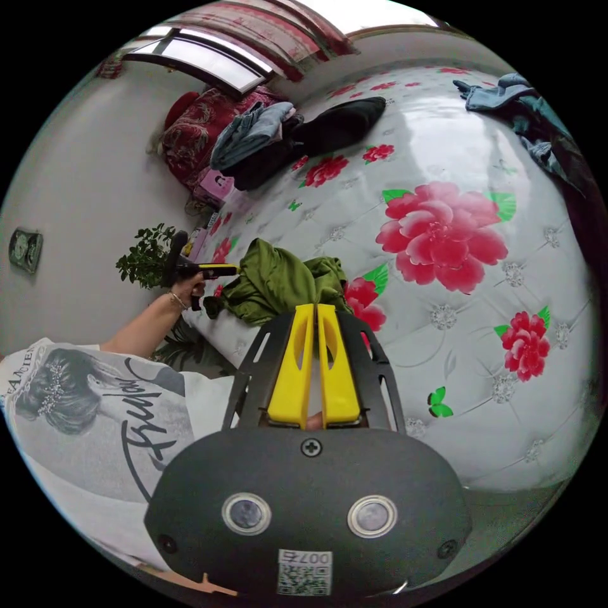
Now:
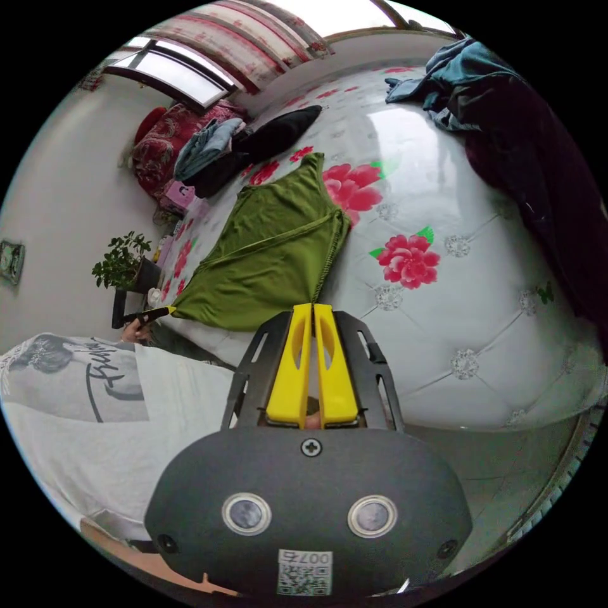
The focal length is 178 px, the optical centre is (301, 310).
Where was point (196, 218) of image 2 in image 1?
[235, 213]
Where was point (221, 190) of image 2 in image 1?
[266, 183]
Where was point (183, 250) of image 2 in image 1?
[221, 249]
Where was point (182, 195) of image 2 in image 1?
[218, 185]
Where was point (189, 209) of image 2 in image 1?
[225, 201]
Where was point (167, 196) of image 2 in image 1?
[201, 185]
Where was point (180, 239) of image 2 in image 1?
[215, 234]
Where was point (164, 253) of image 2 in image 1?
[197, 246]
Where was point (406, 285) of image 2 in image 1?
[521, 375]
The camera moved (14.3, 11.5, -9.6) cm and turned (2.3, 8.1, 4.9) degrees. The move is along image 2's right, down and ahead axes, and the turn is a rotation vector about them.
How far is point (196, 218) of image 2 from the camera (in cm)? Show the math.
Match in image 1: (235, 213)
Lens distortion: too large to triangulate
Depth ≈ 102.4 cm
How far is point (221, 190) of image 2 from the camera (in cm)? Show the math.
Match in image 1: (266, 183)
Lens distortion: too large to triangulate
Depth ≈ 92.1 cm
